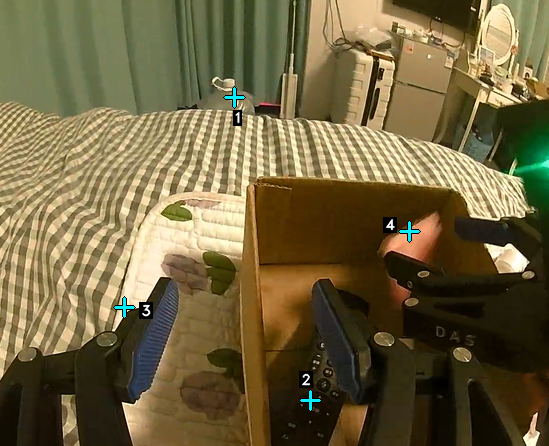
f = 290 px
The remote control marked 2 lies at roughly 171mm from the camera.
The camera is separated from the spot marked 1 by 1362mm.
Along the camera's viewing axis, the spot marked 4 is 229mm out.
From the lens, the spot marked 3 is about 186mm away.
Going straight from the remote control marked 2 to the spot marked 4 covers 156mm.
